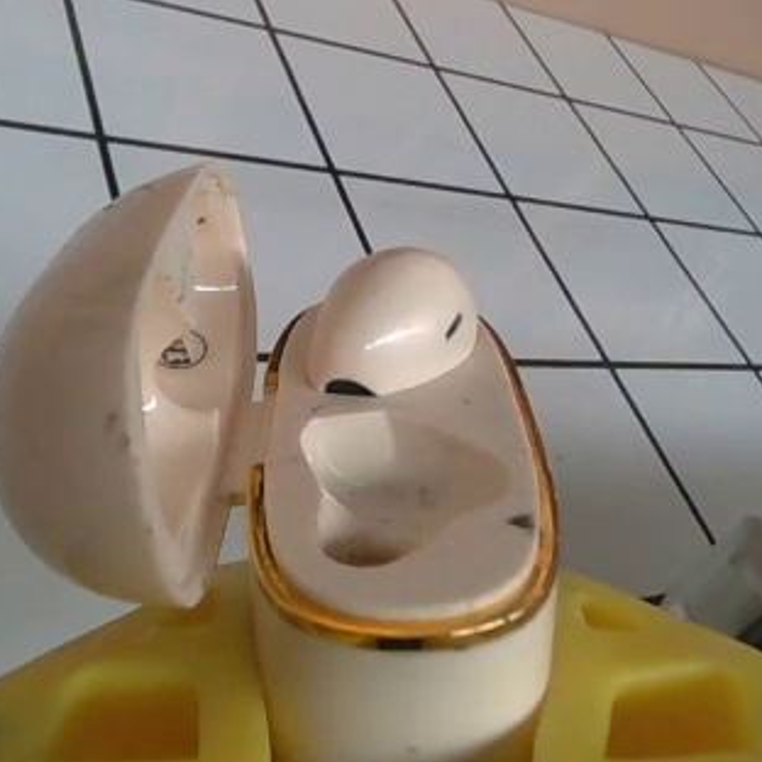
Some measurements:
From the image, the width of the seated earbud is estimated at 1.5 cm.
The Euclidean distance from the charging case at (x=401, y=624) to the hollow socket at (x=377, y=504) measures 1.5 cm.
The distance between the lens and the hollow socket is 7.3 cm.
